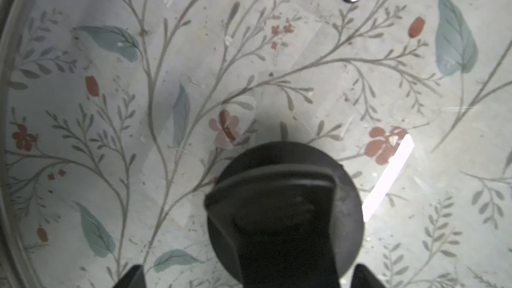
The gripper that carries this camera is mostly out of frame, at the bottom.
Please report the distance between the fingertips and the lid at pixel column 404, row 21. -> Around 11.5 centimetres, I'd say.
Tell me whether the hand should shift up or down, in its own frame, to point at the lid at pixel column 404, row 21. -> Move up.
